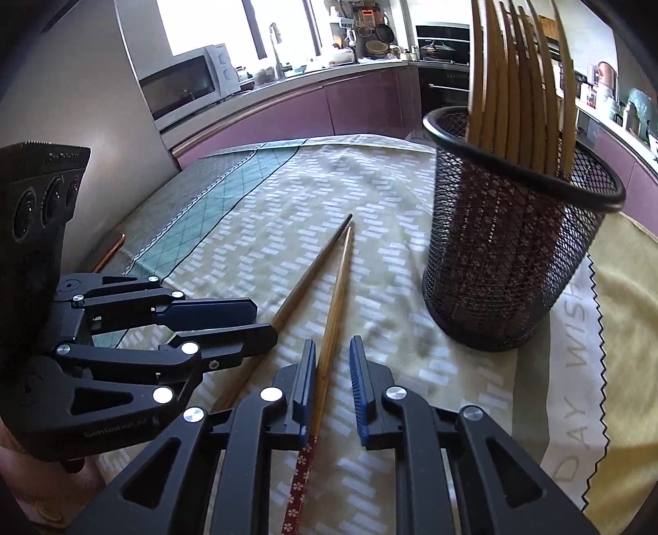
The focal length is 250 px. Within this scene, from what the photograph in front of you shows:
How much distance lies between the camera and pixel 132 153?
34.1cm

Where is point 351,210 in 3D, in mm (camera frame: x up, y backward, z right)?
(48, -207, 19)

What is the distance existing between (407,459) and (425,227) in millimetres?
156

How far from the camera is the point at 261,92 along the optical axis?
2.114ft

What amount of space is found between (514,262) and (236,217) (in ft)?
0.77

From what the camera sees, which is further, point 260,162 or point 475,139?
point 260,162

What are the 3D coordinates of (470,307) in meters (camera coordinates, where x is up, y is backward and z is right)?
(-0.017, -0.099, 0.063)

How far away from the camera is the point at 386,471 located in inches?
3.15

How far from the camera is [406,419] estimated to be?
0.205 feet

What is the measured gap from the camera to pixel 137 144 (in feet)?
1.12

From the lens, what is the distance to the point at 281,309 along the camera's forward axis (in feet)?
0.48

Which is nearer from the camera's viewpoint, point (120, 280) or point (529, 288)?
point (529, 288)

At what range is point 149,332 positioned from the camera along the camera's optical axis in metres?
0.16

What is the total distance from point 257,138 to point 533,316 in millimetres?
816

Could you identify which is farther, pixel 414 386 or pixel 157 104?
pixel 157 104

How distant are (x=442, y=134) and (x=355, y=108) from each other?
1341mm

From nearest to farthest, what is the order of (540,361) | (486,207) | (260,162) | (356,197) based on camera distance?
(486,207)
(540,361)
(356,197)
(260,162)

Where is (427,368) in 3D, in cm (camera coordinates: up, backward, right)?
(-4.8, -10.8, 4.7)

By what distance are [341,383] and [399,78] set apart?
7.219 feet

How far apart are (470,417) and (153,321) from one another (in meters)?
0.15

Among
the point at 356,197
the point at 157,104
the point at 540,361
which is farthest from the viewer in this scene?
the point at 157,104

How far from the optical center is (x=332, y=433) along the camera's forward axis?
9.7 cm

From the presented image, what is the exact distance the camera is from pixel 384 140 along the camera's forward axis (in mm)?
281
